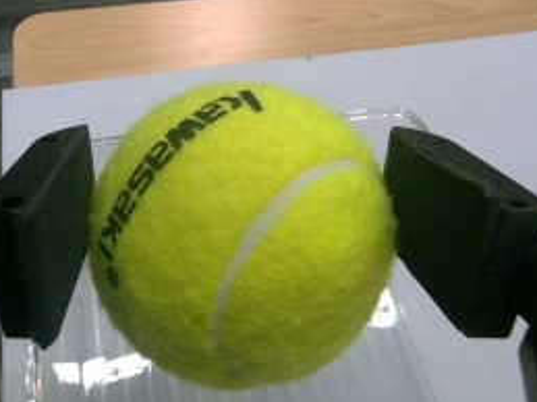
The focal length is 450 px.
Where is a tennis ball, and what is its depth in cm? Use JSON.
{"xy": [243, 222], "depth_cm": 6.7}
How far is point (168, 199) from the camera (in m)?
0.070
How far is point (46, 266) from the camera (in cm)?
7.8
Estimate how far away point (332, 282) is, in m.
0.071
